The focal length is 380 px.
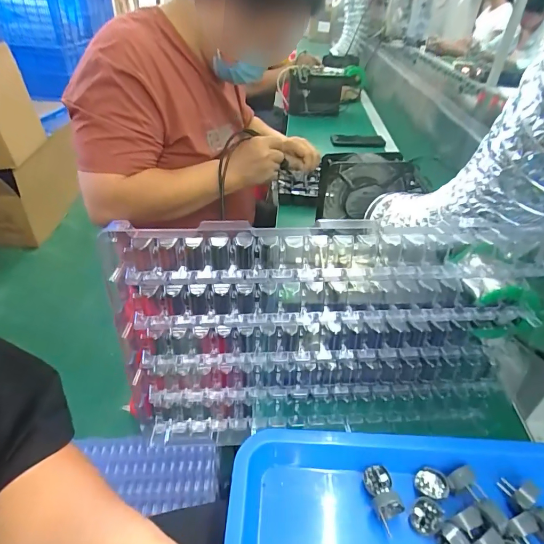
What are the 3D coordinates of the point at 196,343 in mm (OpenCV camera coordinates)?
(-69, 65, 348)

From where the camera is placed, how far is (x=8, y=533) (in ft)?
0.770

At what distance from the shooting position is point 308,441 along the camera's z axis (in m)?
0.367

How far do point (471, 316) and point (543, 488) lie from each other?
7.01 inches

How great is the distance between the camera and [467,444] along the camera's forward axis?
364mm

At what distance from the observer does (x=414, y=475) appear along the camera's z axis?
0.363 m

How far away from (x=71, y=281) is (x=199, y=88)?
1.606 metres

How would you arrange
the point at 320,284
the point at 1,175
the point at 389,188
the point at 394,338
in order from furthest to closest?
the point at 1,175, the point at 389,188, the point at 394,338, the point at 320,284

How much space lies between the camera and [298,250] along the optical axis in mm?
307

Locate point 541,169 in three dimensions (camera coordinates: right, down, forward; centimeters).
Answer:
(20.4, -7.7, 28.7)

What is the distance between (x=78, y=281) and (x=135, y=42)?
1.677m

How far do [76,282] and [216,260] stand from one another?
1.972 meters

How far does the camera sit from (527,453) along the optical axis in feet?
1.181

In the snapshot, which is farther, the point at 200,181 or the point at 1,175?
the point at 1,175

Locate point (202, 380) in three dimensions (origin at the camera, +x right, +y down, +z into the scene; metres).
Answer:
(-0.067, 0.104, 0.365)

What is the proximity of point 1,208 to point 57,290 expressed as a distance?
468 millimetres

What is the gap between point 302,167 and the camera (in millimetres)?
896

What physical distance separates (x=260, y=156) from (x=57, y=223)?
5.448 ft

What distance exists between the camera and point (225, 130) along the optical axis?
2.711ft

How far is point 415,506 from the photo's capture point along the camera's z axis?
0.339 meters

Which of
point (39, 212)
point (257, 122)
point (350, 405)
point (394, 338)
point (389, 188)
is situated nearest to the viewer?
point (394, 338)

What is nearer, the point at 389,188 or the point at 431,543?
the point at 431,543

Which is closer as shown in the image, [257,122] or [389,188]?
[389,188]
